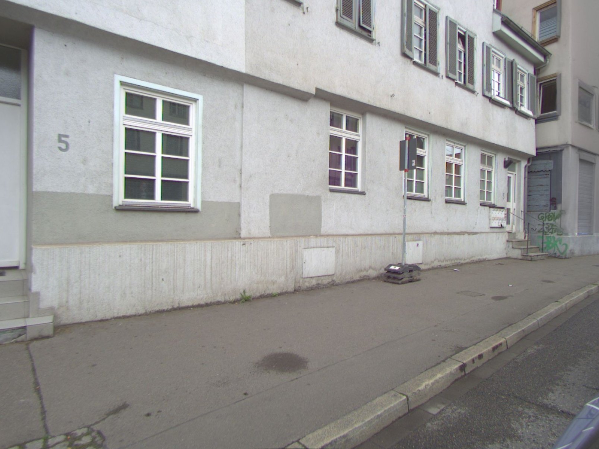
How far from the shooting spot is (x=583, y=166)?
13.8 metres

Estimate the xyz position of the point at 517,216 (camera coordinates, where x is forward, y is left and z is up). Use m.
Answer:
(13.58, -7.94, 0.28)

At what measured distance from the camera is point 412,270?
779 centimetres

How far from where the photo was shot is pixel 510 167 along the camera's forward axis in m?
12.7

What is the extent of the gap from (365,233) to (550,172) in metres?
10.1

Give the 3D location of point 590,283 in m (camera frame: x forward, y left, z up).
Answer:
(7.94, -6.20, -1.22)

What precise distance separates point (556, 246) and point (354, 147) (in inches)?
395

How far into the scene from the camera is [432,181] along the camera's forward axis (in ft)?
32.0

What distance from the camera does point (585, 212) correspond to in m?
14.0

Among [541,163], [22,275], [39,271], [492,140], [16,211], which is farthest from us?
[541,163]

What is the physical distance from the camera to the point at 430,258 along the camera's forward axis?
9.53 metres

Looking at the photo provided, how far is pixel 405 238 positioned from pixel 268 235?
3222mm

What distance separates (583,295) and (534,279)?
53.4 inches

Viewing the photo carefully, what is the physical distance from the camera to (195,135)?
563 centimetres

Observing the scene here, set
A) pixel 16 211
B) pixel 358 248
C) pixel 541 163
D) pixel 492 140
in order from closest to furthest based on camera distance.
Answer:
pixel 16 211 < pixel 358 248 < pixel 492 140 < pixel 541 163

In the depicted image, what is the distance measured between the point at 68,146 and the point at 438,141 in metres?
8.51

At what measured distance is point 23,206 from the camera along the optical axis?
4803mm

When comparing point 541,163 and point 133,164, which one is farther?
point 541,163

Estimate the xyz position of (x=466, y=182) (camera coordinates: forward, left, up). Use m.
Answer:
(10.91, -4.90, 1.20)

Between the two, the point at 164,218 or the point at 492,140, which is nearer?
the point at 164,218

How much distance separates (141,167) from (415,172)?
664 centimetres

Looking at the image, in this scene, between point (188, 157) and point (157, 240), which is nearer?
point (157, 240)

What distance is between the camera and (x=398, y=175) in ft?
28.7
